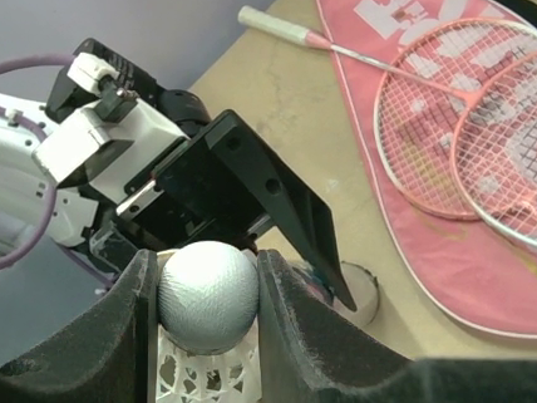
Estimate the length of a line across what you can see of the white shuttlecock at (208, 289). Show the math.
Real size ≈ 2.6 cm
Opposite edges: (208, 241), (208, 353)
Size in pixels = 353 - 241 = 112 px
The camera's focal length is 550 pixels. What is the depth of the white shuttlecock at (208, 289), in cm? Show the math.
Distance = focal length × real size / size in pixels = 550 × 2.6 / 112 = 12.8 cm
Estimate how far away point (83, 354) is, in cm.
7.7
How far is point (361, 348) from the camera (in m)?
0.080
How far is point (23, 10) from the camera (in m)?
0.744
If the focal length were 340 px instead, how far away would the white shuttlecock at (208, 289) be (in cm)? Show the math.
Distance = focal length × real size / size in pixels = 340 × 2.6 / 112 = 7.9 cm
